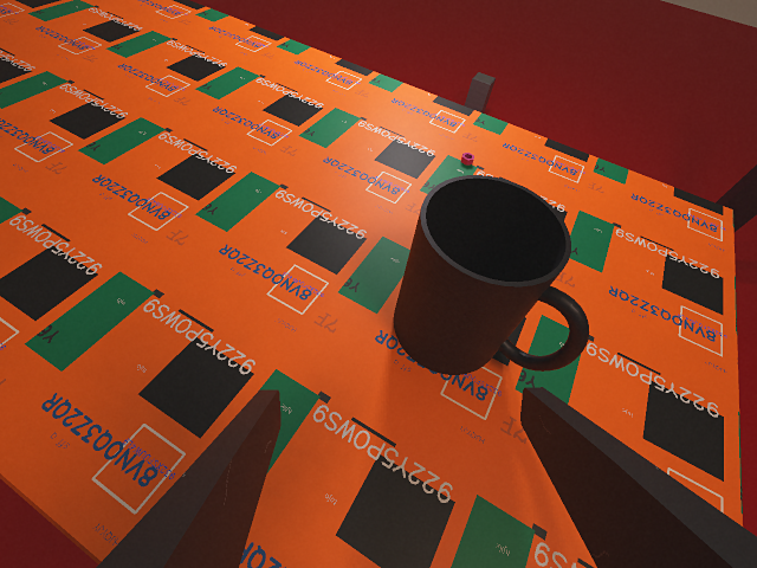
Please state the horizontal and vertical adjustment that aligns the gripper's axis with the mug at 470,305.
4.5 cm right; 0.3 cm up

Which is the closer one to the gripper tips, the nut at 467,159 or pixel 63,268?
Pixel 63,268

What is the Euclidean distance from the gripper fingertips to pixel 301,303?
19.9 cm

